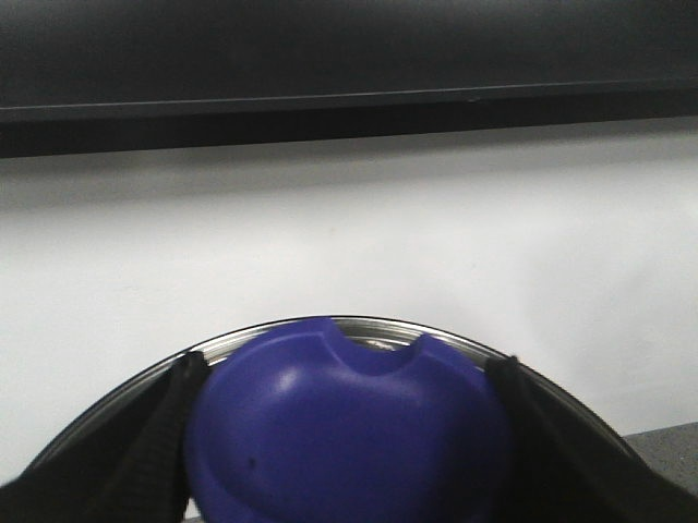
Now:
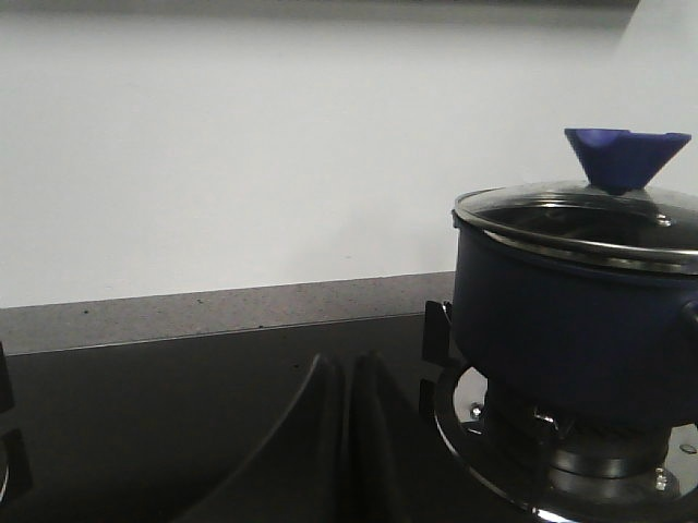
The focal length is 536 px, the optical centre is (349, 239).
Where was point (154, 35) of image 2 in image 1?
[171, 224]
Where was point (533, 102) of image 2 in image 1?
[672, 254]
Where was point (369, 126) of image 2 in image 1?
[456, 301]
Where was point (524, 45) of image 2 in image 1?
[665, 186]
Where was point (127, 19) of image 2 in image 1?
[132, 208]
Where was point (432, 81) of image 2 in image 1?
[542, 240]
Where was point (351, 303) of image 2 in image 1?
out of view
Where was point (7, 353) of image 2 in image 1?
out of view
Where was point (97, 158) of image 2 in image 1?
[98, 380]
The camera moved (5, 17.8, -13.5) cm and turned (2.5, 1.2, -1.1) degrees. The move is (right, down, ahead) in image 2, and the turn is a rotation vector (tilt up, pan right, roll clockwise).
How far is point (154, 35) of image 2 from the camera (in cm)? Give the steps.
Match in image 1: (171, 224)
Lens distortion: small
Without the rotation = (171, 224) rotated by (-2.5, -1.2, 1.1) degrees = (159, 244)
Disparity in y = 244 − 35 = 209 px
Pixels from centre = 244 − 239 = 5 px
Depth = (focal length × move down − pixels from centre × move ahead) ÷ disparity = (536 × 17.8 − 5 × (-13.5)) ÷ 209 = (9540.8 − (-67.5)) ÷ 209 = 9608.3 ÷ 209 = 46.0 cm
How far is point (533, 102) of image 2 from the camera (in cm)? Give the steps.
Match in image 1: (672, 254)
Lens distortion: small
Without the rotation = (672, 254) rotated by (-2.5, -1.2, 1.1) degrees = (657, 283)
Disparity in y = 283 − 102 = 181 px
Pixels from centre = 283 − 239 = 44 px
Depth = (focal length × move down − pixels from centre × move ahead) ÷ disparity = (536 × 17.8 − 44 × (-13.5)) ÷ 181 = (9540.8 − (-594)) ÷ 181 = 10134.8 ÷ 181 = 56.0 cm
